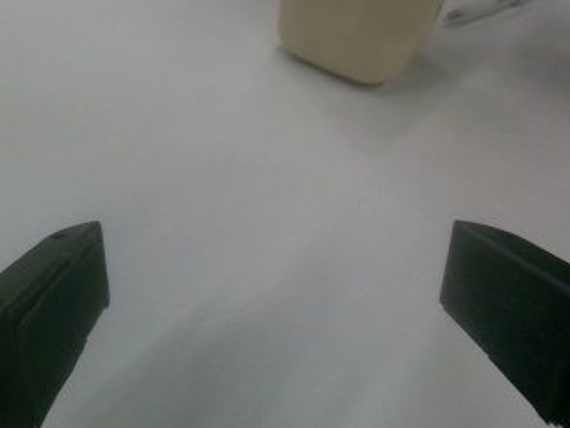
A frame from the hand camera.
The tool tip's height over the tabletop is 40 millimeters.
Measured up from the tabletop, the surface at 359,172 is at 0 millimeters.
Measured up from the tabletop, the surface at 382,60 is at 22 millimeters.
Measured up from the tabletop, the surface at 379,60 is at 22 millimeters.
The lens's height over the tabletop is 135 millimeters.
